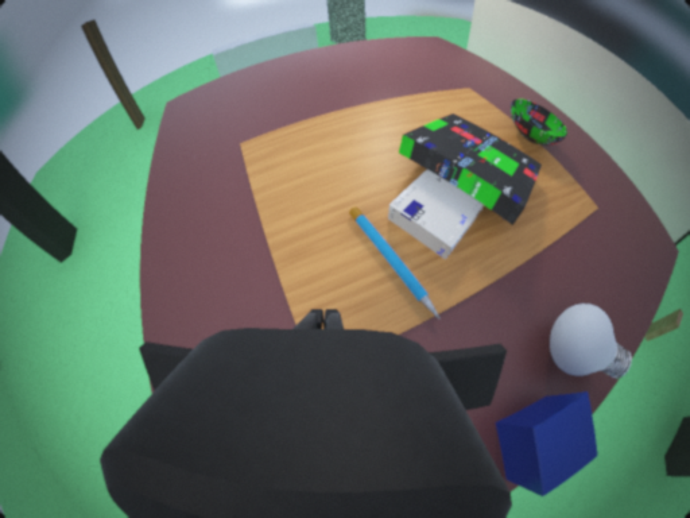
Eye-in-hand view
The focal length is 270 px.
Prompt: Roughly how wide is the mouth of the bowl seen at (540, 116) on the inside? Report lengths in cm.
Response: Approx. 8.4 cm.

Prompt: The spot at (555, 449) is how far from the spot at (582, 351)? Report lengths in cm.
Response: Approx. 6.7 cm.

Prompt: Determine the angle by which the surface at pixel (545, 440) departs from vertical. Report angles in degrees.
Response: Approx. 89 deg.

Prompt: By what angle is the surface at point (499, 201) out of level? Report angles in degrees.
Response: Approx. 79 deg.

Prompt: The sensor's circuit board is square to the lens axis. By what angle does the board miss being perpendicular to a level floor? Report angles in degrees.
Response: Approx. 62 deg.

